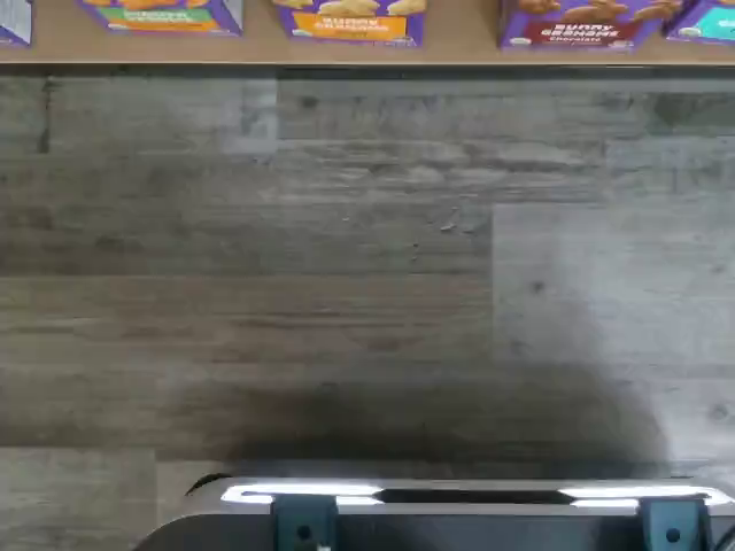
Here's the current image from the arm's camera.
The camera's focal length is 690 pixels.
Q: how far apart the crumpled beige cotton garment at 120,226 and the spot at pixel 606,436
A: not in view
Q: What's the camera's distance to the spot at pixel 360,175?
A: 79cm
